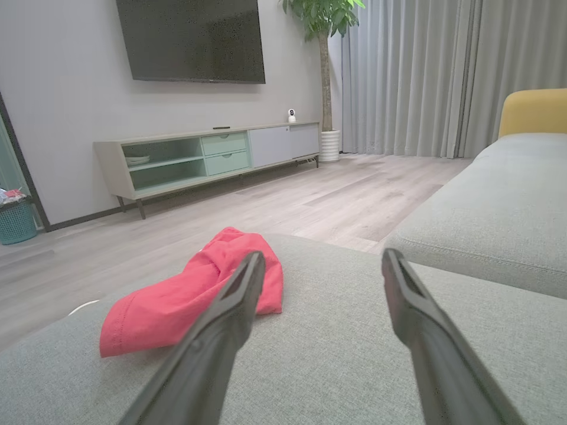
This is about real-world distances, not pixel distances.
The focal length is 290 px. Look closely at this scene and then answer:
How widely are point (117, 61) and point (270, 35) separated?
153.2 cm

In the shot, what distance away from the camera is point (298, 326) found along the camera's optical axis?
0.294 meters

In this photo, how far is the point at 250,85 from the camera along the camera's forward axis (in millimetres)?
2939

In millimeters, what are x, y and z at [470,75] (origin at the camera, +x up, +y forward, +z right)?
(1489, 2994, 2006)

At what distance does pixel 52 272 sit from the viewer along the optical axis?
4.648ft

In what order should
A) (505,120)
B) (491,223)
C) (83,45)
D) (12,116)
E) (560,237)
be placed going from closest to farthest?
(560,237), (491,223), (12,116), (83,45), (505,120)

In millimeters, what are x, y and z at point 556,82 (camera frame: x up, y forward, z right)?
(1259, 2503, 2598)

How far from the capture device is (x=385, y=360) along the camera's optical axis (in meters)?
0.233

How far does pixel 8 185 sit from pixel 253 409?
88.69 inches

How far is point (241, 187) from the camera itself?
2.713 meters

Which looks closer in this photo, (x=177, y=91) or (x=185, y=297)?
(x=185, y=297)

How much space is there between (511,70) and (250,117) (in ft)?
8.745

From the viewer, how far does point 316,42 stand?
3.521 m

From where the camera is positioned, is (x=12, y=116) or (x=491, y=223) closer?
(x=491, y=223)

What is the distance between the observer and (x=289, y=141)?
292.3cm

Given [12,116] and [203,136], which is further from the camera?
[203,136]

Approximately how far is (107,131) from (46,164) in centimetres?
41.1

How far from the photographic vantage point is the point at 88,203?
2.096m

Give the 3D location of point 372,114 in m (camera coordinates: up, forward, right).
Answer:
(1.296, 3.848, 1.188)

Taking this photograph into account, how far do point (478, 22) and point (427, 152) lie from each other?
1.381 m

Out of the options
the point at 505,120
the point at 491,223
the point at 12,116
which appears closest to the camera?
the point at 491,223

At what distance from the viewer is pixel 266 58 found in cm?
303.7

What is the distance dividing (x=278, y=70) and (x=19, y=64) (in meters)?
2.097
